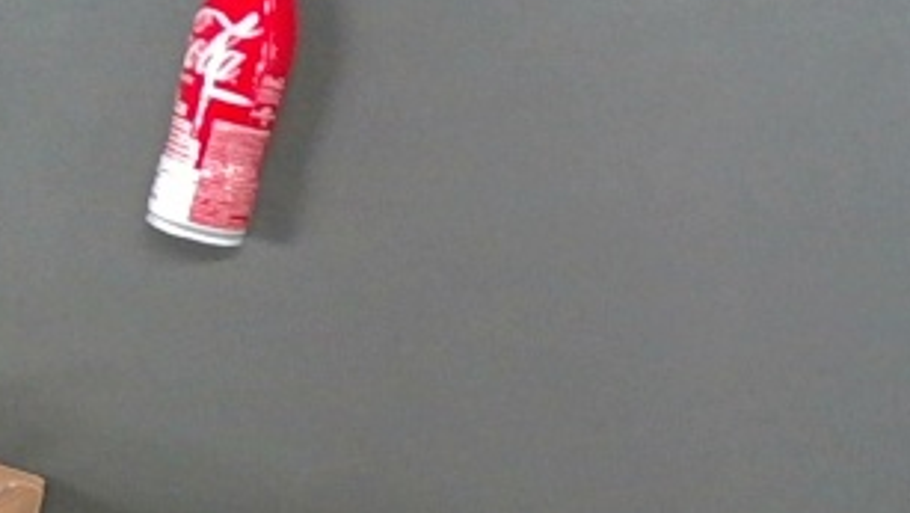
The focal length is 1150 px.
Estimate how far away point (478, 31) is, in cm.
60.6
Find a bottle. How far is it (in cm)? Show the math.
Pixel: (241, 51)
Opposite edges: (189, 47), (289, 74)
Size in pixels = sqrt((289 - 189)**2 + (74 - 47)**2) = 104 px
Real size ~ 5.1 cm
Depth = focal length * real size / size in pixels = 1150 * 5.1 / 104 = 56.4 cm
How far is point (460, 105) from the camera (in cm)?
61.4
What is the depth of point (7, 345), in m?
0.639
